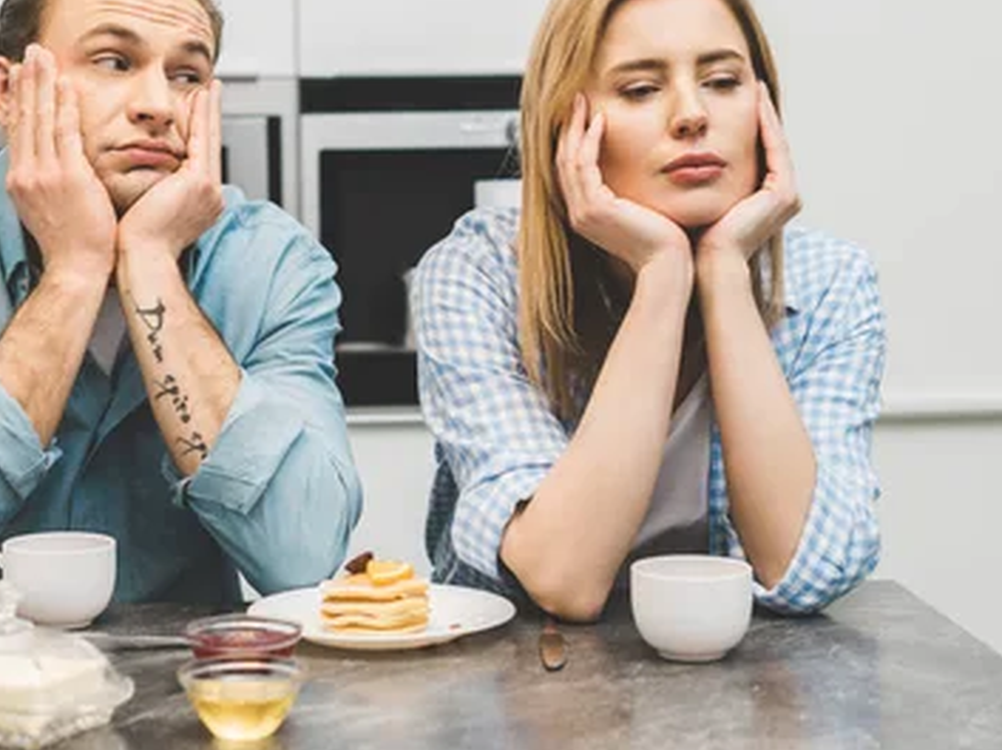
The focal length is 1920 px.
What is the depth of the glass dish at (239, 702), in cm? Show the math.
Opposite edges: (178, 678), (301, 678)
True size ≈ 8.1 cm
Apparent size = 301 - 178 = 123 px
Depth = focal length * true size / apparent size = 1920 * 8.1 / 123 = 126.4 cm
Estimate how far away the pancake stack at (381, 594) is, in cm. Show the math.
Opposite edges: (321, 594), (428, 594)
True size ≈ 8.6 cm
Apparent size = 428 - 321 = 107 px
Depth = focal length * true size / apparent size = 1920 * 8.6 / 107 = 154.3 cm
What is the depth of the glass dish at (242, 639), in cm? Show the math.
Opposite edges: (185, 639), (301, 639)
True size ≈ 8.4 cm
Apparent size = 301 - 185 = 116 px
Depth = focal length * true size / apparent size = 1920 * 8.4 / 116 = 139.0 cm
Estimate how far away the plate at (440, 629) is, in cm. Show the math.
Opposite edges: (249, 614), (512, 603)
True size ≈ 22.0 cm
Apparent size = sqrt((512 - 249)^2 + (614 - 603)^2) = 263 px
Depth = focal length * true size / apparent size = 1920 * 22.0 / 263 = 160.6 cm
